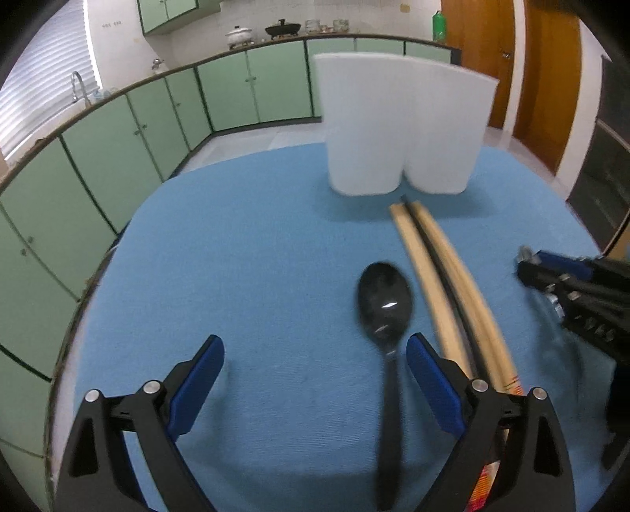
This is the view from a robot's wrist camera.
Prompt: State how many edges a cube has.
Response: Twelve edges.

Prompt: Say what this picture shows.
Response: A robot gripper reaches over a blue-covered table holding a black spoon, some chopsticks and a white container, with a kitchen behind.

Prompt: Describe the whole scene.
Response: A blue-covered table stands in a kitchen with pale green cabinets, a sink by a window with blinds, and wooden doors at the back right. On the table are a black spoon, light and dark chopsticks, and a white container with two sections. Black gripper jaws with blue pads reach in from the bottom, and another similar gripper is at the right.

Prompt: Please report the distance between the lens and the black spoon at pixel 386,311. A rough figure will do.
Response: 0.13 metres

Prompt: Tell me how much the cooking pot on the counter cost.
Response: Can't tell from the photo.

